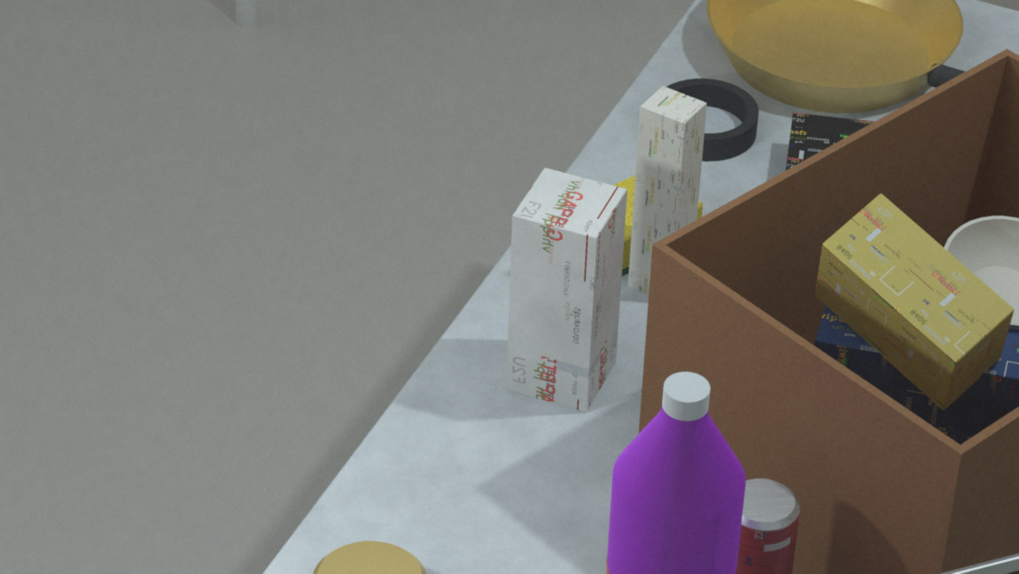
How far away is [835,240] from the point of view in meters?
2.060

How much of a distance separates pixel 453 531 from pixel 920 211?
1.571 ft

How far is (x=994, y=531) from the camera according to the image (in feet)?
6.619

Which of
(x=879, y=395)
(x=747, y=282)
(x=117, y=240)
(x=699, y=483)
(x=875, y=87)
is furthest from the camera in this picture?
(x=117, y=240)

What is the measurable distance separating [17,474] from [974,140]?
1.326m

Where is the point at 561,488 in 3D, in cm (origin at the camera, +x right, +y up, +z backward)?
(4.0, -15.6, -220.7)

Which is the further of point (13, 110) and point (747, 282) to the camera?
point (13, 110)

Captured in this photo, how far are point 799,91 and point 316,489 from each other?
0.880 metres

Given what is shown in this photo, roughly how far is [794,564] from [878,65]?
2.276 feet

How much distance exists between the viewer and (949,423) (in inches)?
83.75

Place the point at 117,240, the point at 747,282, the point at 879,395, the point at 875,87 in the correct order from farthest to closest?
the point at 117,240 → the point at 875,87 → the point at 747,282 → the point at 879,395

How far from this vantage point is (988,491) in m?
1.978

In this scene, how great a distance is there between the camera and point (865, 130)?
7.251 feet

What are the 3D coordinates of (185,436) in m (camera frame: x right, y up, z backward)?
(-0.371, -0.172, -3.263)

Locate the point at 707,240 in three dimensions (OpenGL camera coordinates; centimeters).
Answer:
(14.8, 3.5, -212.7)

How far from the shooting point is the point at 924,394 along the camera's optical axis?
6.944ft

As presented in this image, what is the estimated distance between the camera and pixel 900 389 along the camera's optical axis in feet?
6.954

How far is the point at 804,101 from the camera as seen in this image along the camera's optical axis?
2599mm

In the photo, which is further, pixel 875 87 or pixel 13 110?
pixel 13 110

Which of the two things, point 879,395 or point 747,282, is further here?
point 747,282

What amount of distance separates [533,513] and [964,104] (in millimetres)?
484

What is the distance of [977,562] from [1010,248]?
29.1 centimetres

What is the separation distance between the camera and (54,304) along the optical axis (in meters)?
3.443
